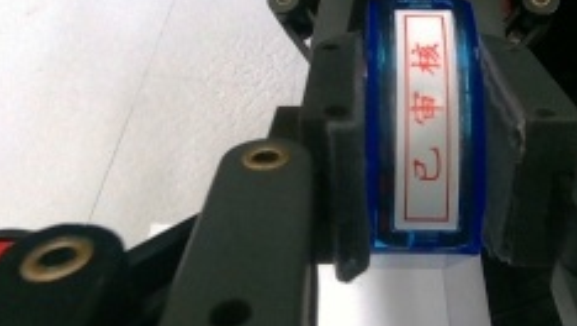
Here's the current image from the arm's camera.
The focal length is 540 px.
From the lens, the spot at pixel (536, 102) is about 84 mm away.
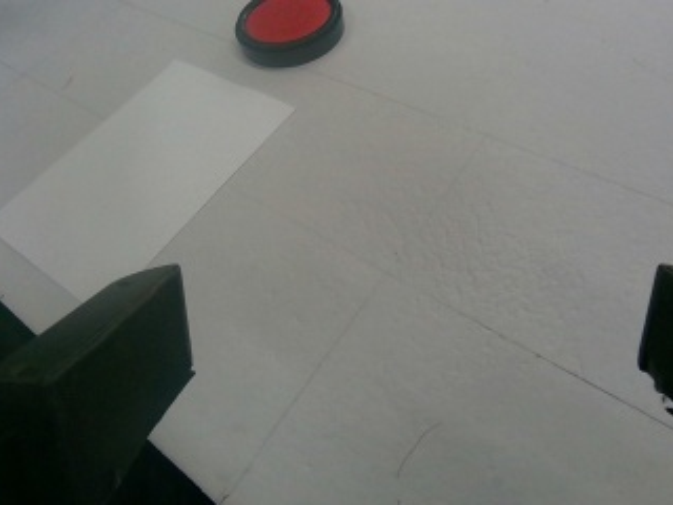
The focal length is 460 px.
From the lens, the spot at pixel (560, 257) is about 186 mm away.
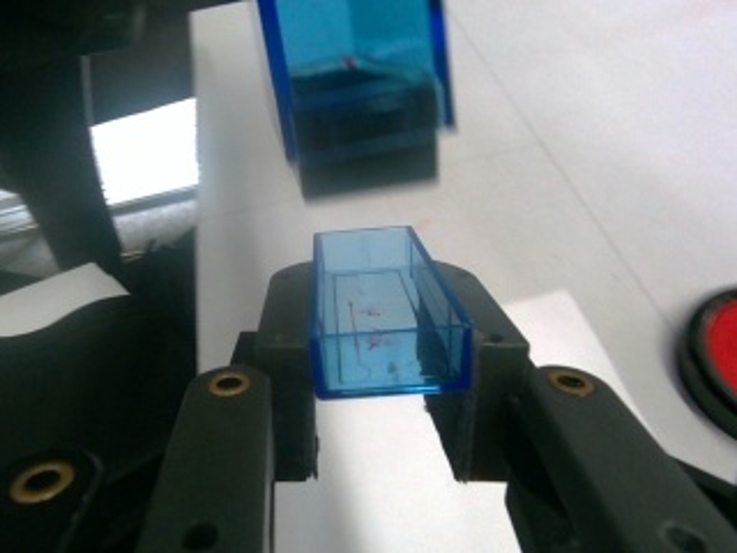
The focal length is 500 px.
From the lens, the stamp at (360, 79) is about 99 mm away.
